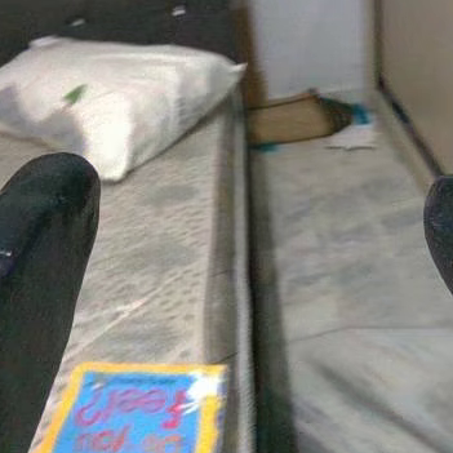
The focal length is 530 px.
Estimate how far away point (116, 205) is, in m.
0.834
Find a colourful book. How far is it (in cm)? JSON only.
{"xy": [138, 413], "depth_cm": 49.1}
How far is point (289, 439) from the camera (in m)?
0.873
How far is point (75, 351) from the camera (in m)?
0.586
